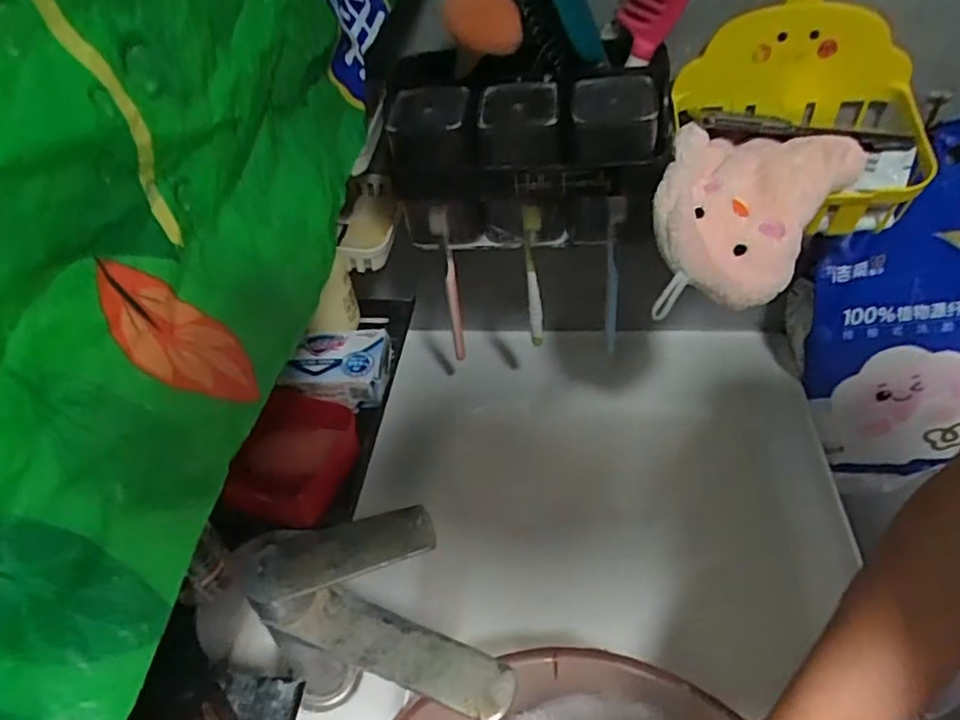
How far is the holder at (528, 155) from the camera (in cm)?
53.3
